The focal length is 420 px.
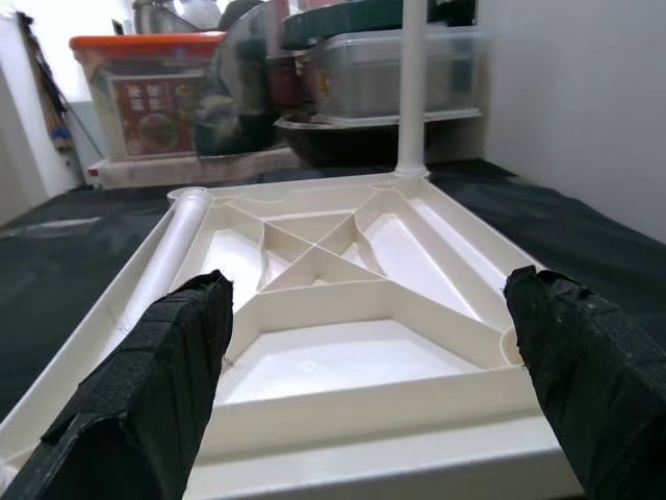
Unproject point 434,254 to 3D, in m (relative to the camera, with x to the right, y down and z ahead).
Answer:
(0.088, 0.007, 0.362)

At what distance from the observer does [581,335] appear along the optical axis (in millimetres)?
75

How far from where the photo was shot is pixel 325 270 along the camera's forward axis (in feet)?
1.081

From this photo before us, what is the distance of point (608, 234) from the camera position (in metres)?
0.406

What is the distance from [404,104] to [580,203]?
0.792 feet

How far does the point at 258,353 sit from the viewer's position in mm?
252

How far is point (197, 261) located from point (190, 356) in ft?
1.012

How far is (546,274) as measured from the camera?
9.2cm

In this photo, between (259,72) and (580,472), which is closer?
(580,472)

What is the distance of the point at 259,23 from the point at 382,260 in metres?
0.794

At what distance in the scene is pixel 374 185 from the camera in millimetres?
506

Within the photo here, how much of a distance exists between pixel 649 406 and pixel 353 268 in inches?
9.79

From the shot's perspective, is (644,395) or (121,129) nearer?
(644,395)

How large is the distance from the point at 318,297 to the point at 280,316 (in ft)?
0.090

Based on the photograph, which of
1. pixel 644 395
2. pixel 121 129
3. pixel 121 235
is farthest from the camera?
pixel 121 129

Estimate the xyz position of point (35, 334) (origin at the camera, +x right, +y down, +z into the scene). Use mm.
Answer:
(-220, 66, 309)

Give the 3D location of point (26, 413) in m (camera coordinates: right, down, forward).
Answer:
(-0.140, 0.076, 0.191)

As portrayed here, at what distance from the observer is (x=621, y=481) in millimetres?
67

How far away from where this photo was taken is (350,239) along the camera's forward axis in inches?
15.77

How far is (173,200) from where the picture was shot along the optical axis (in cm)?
50.4

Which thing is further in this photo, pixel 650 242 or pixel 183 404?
pixel 650 242

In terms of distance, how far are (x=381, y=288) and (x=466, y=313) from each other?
0.060 m

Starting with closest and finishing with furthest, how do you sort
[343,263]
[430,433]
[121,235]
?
[430,433] → [343,263] → [121,235]
